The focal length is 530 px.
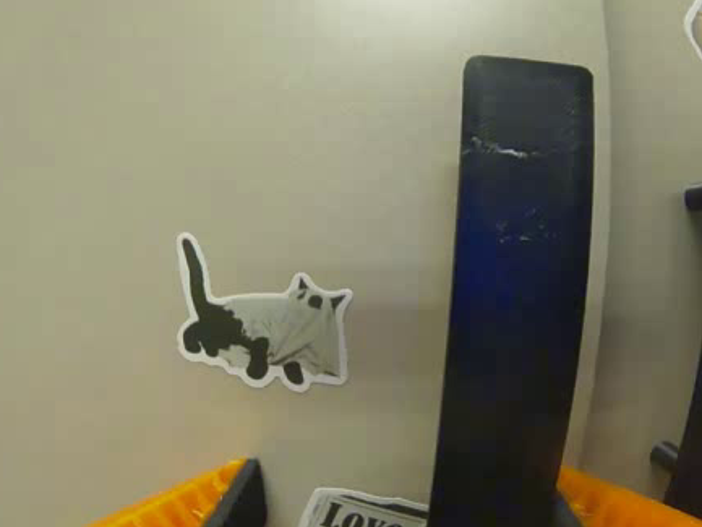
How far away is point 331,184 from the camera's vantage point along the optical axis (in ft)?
0.462

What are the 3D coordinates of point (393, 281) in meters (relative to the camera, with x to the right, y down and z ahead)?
(0.011, 0.006, 0.140)

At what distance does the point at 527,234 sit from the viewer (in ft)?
0.310

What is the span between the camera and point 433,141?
0.453 feet

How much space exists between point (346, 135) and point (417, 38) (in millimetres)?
40

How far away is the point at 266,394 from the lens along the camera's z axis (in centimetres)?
14.4

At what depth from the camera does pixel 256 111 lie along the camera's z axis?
0.468ft

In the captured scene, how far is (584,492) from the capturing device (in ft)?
0.360

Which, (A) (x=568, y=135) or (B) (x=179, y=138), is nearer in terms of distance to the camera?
(A) (x=568, y=135)

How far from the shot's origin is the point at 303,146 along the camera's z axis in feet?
0.464

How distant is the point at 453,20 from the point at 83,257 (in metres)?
0.141

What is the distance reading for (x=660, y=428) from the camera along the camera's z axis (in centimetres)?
14.1

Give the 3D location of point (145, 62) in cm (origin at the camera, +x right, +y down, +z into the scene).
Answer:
(-6.8, -7.2, 14.6)

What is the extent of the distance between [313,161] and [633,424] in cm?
13.6

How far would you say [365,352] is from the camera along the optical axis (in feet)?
0.462

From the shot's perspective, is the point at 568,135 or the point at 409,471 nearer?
the point at 568,135

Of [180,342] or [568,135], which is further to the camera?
[180,342]

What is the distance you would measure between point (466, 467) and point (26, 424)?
0.154 meters

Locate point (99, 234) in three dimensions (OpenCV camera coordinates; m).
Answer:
(-0.079, -0.009, 0.148)

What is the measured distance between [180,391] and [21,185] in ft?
0.316

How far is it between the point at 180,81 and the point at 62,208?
60mm
